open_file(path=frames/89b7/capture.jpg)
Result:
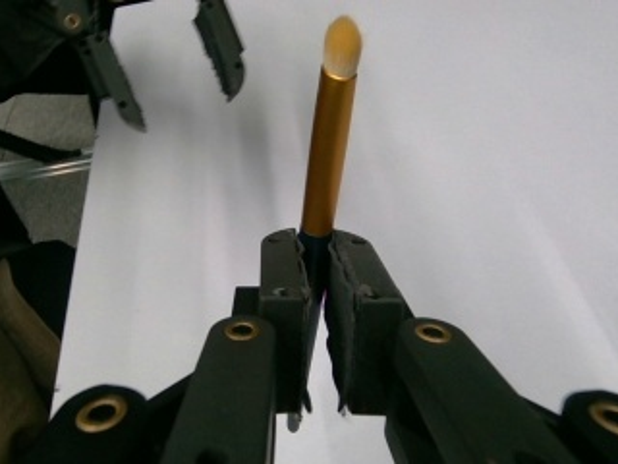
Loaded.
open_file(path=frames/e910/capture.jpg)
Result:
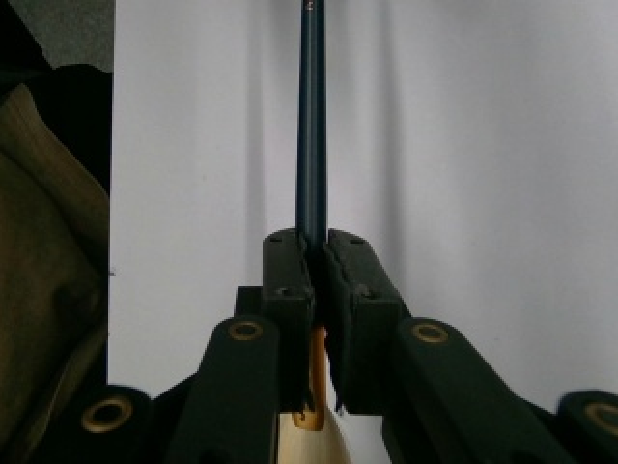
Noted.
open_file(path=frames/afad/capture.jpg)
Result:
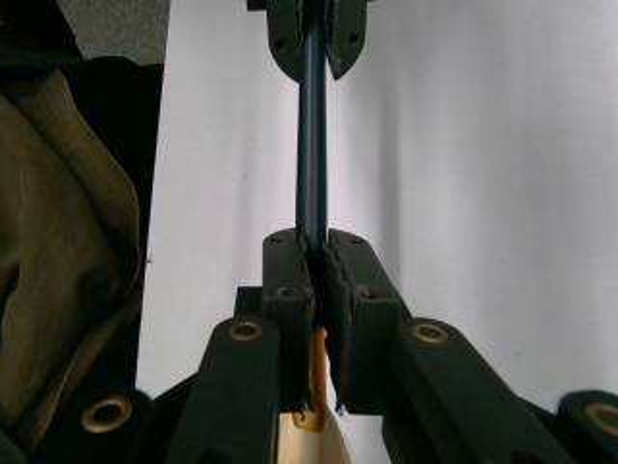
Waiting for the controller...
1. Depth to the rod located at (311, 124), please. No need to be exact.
10 cm
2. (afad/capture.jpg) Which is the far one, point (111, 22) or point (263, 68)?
point (111, 22)
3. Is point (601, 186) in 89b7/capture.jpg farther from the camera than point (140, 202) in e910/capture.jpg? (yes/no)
yes
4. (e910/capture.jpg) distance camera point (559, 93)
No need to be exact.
17 cm
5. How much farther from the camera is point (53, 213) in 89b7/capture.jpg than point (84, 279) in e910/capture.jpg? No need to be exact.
82 cm
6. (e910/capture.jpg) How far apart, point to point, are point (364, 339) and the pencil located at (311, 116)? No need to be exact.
5 cm
